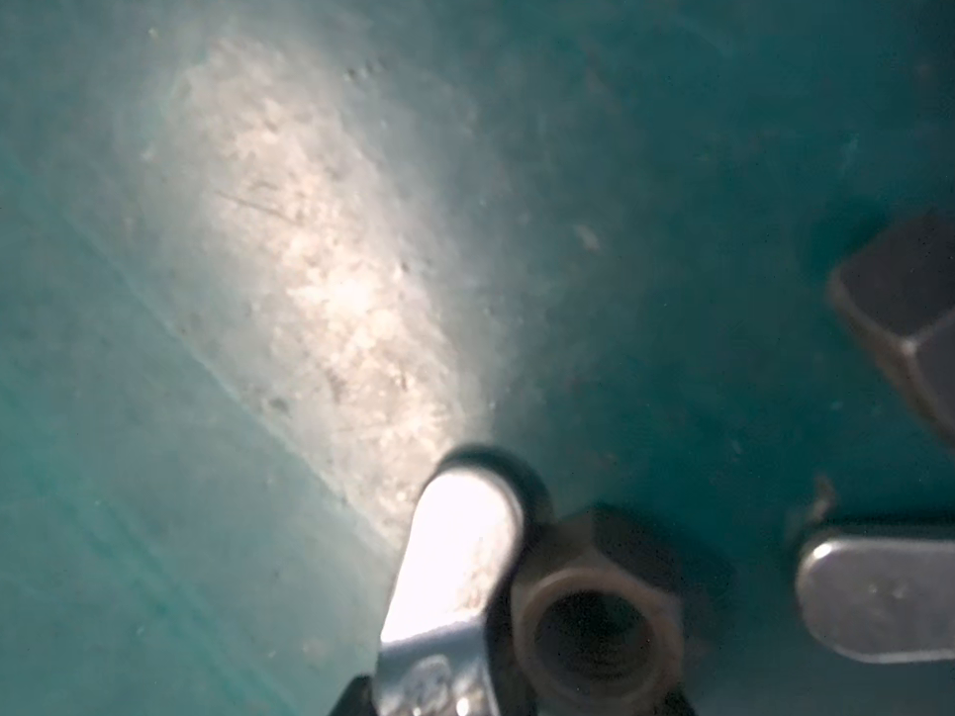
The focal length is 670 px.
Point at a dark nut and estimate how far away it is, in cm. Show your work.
Location: (610, 653)
Edge pixels: (512, 622), (681, 607)
Apparent span = √((681 - 512)² + (622 - 607)²) = 170 px
Real span ≈ 2.0 cm
Distance from the camera = focal length · real span / apparent span = 670 · 2.0 / 170 = 7.9 cm
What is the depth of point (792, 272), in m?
0.077
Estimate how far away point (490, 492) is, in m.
0.087
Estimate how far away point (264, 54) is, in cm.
8.2
